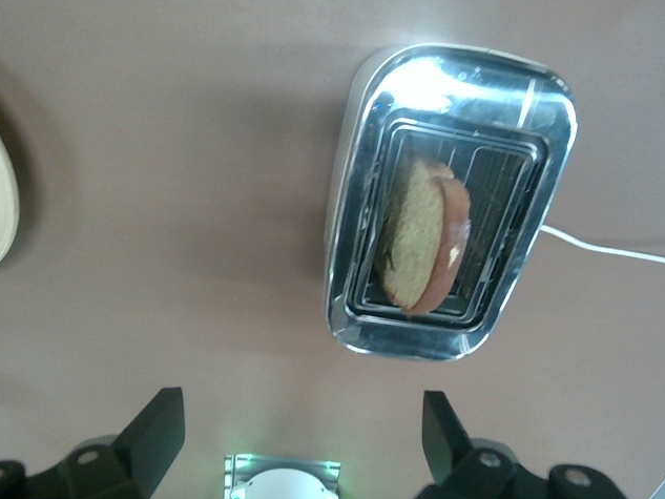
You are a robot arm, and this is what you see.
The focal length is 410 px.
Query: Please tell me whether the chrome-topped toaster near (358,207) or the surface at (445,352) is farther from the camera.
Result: I'd go with the surface at (445,352).
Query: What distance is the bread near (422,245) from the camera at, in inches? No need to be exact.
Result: Somewhere near 11 in.
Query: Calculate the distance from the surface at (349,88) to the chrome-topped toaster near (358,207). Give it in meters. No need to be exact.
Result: About 0.19 m apart.
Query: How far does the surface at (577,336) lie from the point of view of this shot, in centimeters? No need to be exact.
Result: It's about 58 cm away.
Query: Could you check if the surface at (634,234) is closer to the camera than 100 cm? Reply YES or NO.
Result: YES
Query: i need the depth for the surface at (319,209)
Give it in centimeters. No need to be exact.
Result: Close to 49 cm.
